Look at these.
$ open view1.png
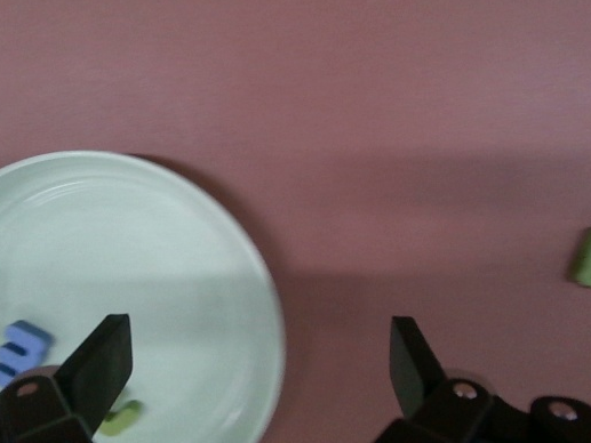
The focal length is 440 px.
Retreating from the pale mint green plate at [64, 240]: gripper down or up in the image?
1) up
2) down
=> 2
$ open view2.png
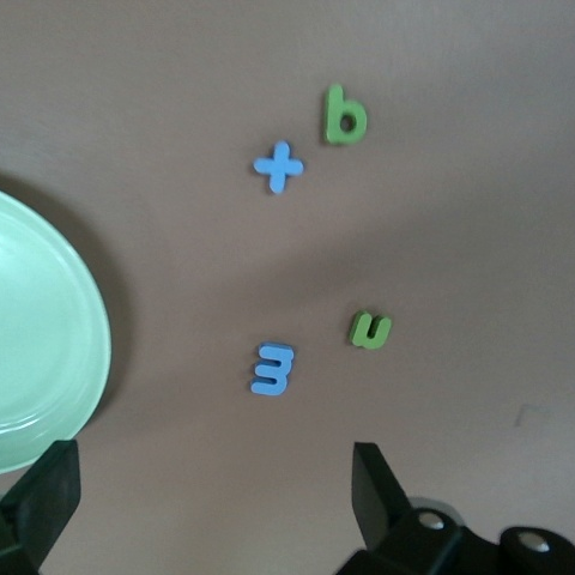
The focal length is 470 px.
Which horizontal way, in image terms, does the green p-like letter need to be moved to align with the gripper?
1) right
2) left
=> 2
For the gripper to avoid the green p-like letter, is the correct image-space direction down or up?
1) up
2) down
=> 2
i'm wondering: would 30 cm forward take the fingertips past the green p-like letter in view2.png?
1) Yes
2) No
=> 1
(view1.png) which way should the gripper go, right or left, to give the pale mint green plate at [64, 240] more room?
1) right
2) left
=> 1
